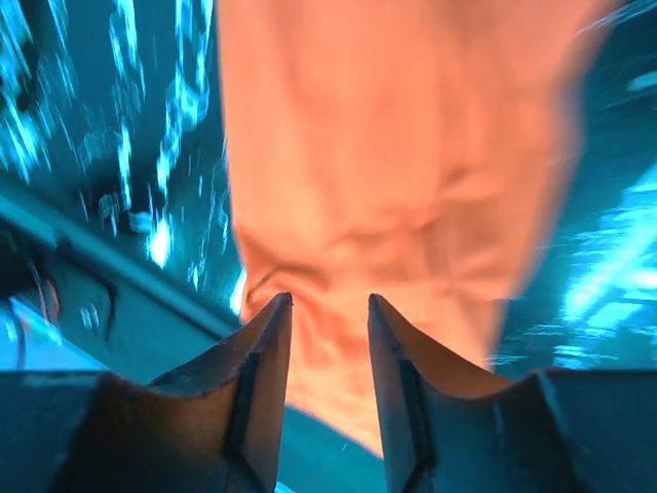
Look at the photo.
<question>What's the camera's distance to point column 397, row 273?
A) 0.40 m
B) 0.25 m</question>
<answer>B</answer>
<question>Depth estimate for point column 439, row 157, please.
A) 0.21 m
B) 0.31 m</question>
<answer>A</answer>
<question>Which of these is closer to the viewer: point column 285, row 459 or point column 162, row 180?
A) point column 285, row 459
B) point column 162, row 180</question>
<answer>B</answer>
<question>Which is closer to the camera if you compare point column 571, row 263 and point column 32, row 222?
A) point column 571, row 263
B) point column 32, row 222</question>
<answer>A</answer>
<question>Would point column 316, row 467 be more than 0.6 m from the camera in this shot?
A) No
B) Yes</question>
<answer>A</answer>
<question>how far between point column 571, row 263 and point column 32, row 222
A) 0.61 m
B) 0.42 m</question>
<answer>B</answer>
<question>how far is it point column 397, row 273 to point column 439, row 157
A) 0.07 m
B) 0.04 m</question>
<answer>A</answer>
